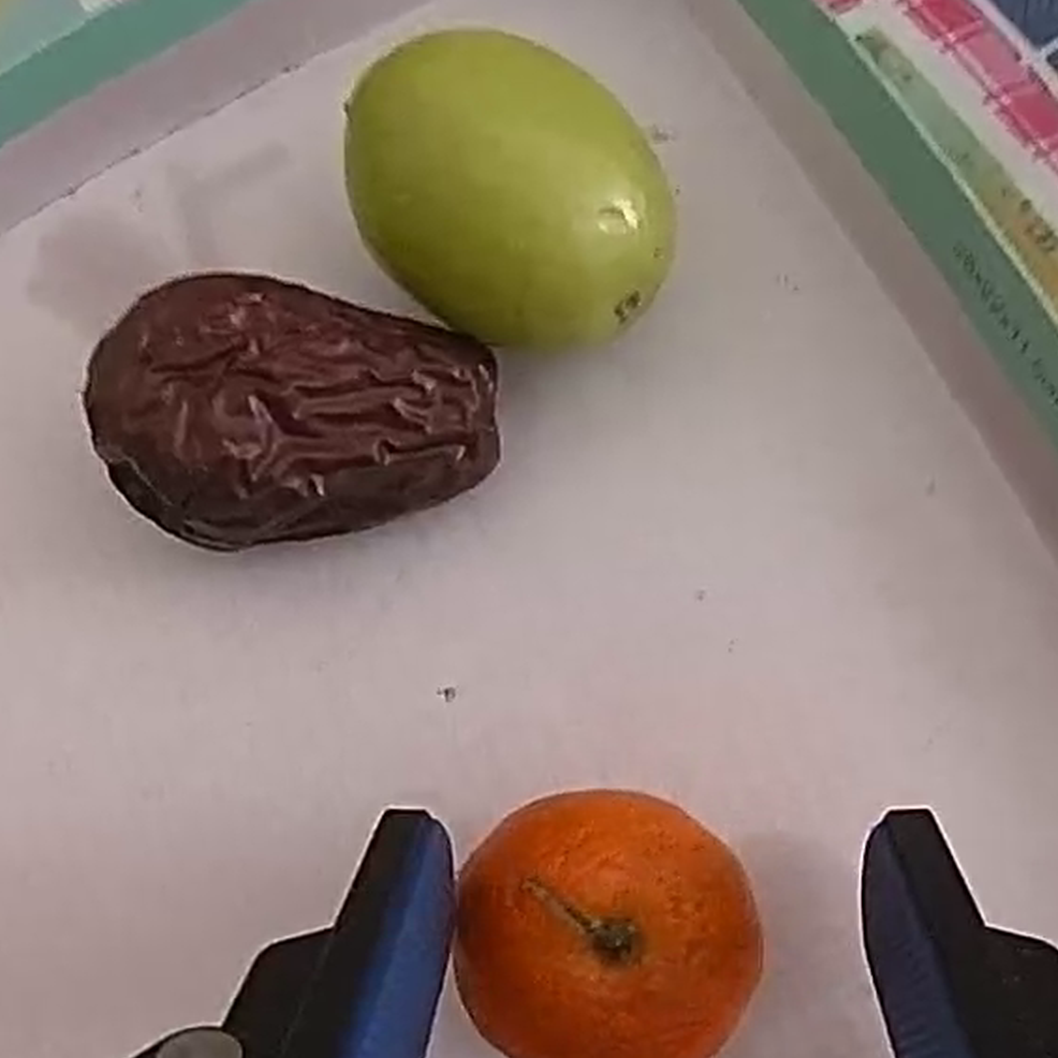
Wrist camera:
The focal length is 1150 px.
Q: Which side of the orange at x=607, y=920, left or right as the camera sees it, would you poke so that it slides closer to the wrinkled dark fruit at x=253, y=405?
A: Right
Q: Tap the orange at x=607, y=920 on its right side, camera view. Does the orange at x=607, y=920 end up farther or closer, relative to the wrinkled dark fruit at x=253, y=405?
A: Closer
